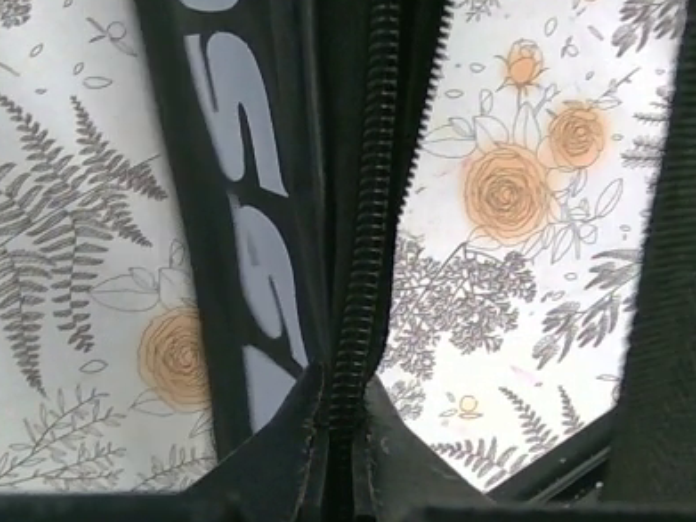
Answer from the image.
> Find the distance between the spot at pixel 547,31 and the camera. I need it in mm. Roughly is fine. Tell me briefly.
About 302 mm from the camera.
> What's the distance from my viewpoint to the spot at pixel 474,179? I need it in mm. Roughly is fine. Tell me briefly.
Somewhere near 293 mm.
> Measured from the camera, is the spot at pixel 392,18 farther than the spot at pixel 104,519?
Yes.
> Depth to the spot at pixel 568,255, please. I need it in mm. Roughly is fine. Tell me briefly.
About 303 mm.
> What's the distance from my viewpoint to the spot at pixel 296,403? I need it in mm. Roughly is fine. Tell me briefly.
Maybe 117 mm.
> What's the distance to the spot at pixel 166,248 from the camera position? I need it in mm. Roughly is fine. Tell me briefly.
Roughly 264 mm from the viewpoint.
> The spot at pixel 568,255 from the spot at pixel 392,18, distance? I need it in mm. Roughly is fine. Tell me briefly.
231 mm or so.
